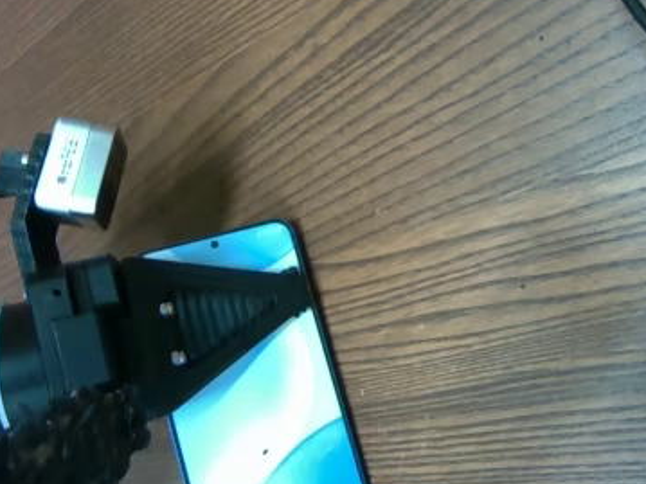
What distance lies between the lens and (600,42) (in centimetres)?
20.4

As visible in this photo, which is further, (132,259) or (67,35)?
(67,35)

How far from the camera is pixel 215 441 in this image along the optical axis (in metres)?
0.294

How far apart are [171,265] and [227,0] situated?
15.3 cm

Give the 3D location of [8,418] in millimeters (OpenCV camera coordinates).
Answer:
(-114, 65, 239)

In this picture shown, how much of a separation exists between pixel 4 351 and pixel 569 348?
0.216m

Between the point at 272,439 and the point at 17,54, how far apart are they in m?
0.346

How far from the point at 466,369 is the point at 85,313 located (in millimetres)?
153

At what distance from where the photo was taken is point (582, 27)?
20.8 centimetres

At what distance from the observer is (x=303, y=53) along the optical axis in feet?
0.959

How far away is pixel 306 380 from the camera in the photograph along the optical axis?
289 mm

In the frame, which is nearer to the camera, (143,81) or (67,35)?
(143,81)

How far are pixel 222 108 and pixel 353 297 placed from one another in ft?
0.427

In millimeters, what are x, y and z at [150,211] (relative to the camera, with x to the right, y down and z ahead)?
(-103, -19, 375)

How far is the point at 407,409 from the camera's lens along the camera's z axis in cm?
27.2

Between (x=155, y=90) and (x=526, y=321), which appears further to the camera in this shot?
(x=155, y=90)

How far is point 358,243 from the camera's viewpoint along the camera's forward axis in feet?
0.923

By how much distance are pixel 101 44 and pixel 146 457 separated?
10.42 inches

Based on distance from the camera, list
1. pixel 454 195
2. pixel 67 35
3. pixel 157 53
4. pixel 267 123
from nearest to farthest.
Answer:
1. pixel 454 195
2. pixel 267 123
3. pixel 157 53
4. pixel 67 35

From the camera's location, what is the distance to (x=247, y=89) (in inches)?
12.50

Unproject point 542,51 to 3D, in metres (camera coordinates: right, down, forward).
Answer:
(0.087, -0.076, 0.218)

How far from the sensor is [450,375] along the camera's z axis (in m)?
0.257

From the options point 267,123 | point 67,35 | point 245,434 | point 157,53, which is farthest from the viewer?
point 67,35
